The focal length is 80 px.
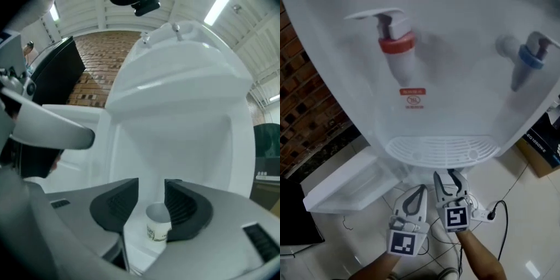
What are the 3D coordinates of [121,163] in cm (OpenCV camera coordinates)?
(-5.2, 6.3, 22.1)

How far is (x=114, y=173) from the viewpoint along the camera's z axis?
0.211 m

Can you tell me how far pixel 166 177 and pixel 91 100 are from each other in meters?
0.784

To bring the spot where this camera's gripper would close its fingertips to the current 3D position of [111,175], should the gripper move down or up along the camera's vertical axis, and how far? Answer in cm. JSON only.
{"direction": "down", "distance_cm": 4.3}

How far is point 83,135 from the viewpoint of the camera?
0.079m

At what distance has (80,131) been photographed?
76mm

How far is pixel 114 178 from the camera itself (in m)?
0.209

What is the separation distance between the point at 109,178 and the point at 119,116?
0.163 metres

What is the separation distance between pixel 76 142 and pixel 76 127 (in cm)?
1.5

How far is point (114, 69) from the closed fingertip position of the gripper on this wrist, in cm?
101.3

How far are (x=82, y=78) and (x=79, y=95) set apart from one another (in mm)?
233

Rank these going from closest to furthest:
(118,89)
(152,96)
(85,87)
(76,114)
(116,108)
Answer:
(152,96) → (118,89) → (116,108) → (76,114) → (85,87)

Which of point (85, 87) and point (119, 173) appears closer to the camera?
point (119, 173)

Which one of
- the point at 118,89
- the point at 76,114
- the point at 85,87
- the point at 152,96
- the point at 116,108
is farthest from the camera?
the point at 85,87

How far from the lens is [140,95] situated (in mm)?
145

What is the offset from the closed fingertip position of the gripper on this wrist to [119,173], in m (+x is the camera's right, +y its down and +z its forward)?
(-0.065, 0.041, 0.111)

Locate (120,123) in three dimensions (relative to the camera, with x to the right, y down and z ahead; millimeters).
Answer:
(-50, -42, 208)

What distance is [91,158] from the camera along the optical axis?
7.74 inches

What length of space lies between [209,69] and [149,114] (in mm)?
134

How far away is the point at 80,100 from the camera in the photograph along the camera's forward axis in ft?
2.061

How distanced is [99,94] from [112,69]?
0.331 meters

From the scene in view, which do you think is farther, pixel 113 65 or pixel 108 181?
pixel 113 65

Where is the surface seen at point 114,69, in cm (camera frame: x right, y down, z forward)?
(-28.4, -71.8, 68.6)

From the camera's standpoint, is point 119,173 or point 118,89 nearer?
point 118,89

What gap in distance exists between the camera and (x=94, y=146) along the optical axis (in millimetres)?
200

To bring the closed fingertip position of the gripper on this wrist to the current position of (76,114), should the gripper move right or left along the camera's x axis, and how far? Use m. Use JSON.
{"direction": "left", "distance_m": 0.221}

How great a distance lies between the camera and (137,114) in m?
0.187
